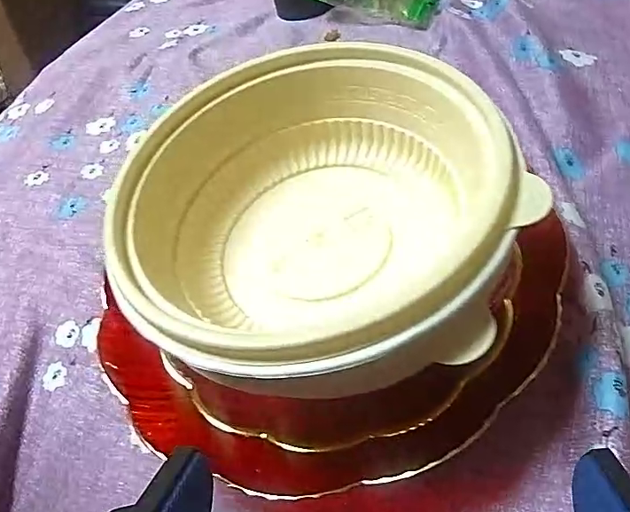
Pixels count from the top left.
If I'm looking through this camera, how far away is the point at (375,438)?
A: 12 cm
B: 8 cm
C: 19 cm
D: 29 cm
C
is the point at (610,189) further away than 37 cm from cam
A: Yes
B: No
B
So how far away from us is the point at (388,500) in this picture?
A: 43 cm
B: 94 cm
C: 20 cm
C
Estimate the distance from the camera to the point at (316,70).
A: 23 cm
B: 12 cm
A
Along the viewing direction, how far away is the point at (79,128)?
A: 18 cm
B: 28 cm
C: 43 cm
C
how far away is the point at (30,279) from the camera in this shot
A: 32 cm
B: 84 cm
C: 52 cm
A
